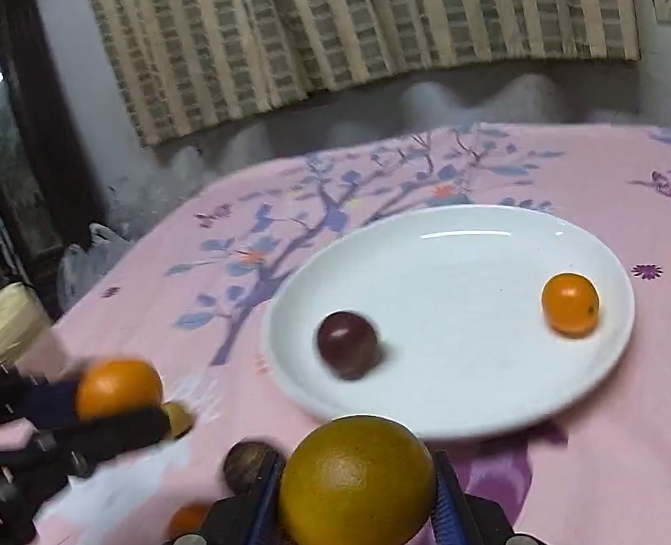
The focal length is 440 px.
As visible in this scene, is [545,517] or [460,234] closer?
[545,517]

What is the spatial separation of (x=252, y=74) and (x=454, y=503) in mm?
1116

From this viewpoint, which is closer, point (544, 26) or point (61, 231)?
point (544, 26)

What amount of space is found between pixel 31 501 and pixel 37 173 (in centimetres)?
169.1

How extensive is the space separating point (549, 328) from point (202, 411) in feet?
0.827

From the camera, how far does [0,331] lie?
311mm

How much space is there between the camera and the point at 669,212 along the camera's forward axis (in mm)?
346

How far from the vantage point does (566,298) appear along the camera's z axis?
0.242 metres

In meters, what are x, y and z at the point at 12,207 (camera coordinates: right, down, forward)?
(-1.385, -0.349, 1.522)

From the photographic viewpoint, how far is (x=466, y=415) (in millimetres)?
226

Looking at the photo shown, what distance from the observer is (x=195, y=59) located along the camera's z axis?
114.2 centimetres

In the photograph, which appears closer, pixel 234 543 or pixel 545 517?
pixel 234 543

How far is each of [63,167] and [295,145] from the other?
0.913 m

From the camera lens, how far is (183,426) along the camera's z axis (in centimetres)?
28.7

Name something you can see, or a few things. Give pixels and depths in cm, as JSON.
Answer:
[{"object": "dark plum", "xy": [347, 344], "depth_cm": 26.4}, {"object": "yellow-green citrus", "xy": [355, 487], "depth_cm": 8.8}, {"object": "white plate", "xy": [604, 357], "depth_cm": 20.0}, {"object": "small orange", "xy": [569, 303], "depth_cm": 24.1}]

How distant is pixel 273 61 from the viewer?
0.940 metres

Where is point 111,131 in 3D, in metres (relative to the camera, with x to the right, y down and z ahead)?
(-0.822, -0.553, 1.437)

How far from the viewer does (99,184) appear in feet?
5.217
